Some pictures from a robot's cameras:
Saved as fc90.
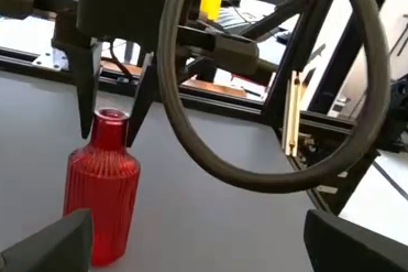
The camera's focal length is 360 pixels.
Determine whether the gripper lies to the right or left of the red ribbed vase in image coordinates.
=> right
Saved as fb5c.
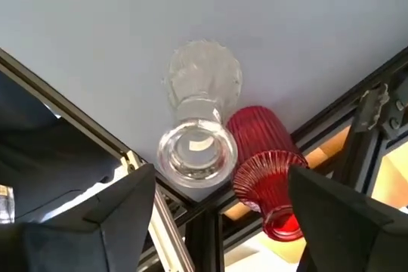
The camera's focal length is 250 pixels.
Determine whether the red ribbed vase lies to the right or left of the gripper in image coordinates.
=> right
